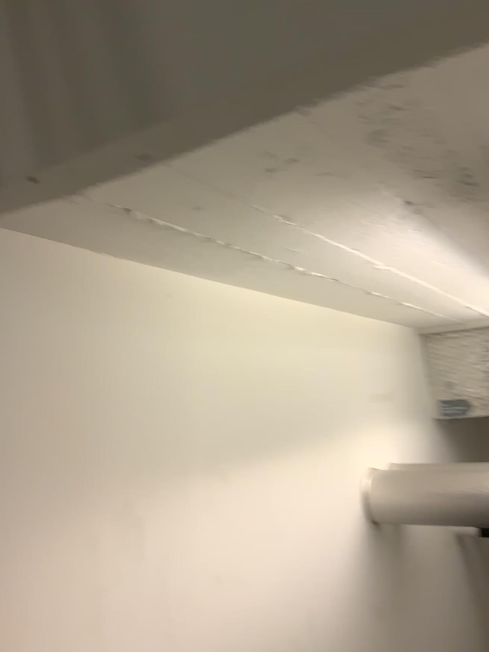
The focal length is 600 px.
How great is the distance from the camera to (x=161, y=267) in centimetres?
101

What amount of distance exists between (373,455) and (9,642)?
1349 mm

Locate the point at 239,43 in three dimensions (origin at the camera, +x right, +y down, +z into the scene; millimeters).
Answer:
(-4, -246, 516)

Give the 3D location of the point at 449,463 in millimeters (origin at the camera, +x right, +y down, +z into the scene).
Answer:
(904, 607, 2647)

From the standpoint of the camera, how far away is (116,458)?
875mm

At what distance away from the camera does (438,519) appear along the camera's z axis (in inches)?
64.7

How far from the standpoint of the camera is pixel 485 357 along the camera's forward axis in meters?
2.26

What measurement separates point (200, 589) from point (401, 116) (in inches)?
32.2

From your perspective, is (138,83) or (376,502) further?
(376,502)

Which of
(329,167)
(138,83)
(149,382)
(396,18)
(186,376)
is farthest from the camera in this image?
(186,376)

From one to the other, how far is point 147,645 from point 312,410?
75 centimetres

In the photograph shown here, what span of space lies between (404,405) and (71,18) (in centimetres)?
187

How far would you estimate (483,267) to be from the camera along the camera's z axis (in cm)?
120

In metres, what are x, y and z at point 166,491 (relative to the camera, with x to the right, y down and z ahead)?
(-0.13, 0.27, 0.97)

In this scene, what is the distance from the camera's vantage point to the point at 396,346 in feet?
7.27

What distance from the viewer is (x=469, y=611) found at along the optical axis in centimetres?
263

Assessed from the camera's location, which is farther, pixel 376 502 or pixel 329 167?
pixel 376 502

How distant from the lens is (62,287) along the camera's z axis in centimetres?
83

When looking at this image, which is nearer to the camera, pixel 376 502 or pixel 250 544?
pixel 250 544

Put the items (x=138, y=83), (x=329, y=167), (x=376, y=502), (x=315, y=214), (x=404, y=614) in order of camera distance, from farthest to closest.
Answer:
(x=404, y=614) > (x=376, y=502) > (x=315, y=214) > (x=329, y=167) > (x=138, y=83)

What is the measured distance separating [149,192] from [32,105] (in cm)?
16

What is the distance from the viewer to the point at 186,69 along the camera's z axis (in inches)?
21.5

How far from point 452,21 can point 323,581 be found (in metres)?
1.31
